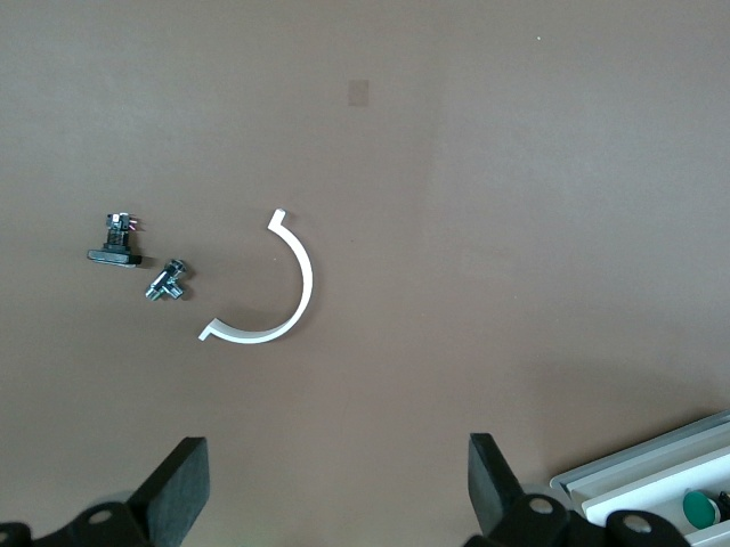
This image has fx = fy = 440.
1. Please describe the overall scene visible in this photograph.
The photograph shows a plain, brownish-grey surface viewed from above, with a few small items resting on its left side. Two dark gripper fingers extend into view from the bottom edge. Part of a pale container holding a few items, one of them green, is visible in the lower right corner.
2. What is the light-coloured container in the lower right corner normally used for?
Such a container is normally used for holding and organising small items.
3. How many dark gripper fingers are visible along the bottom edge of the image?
Two dark gripper fingers are visible.
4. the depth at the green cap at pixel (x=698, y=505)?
53 centimeters
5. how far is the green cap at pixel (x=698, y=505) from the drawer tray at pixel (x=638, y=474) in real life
7 centimeters
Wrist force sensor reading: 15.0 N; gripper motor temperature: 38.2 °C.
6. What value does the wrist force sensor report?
15.0 N
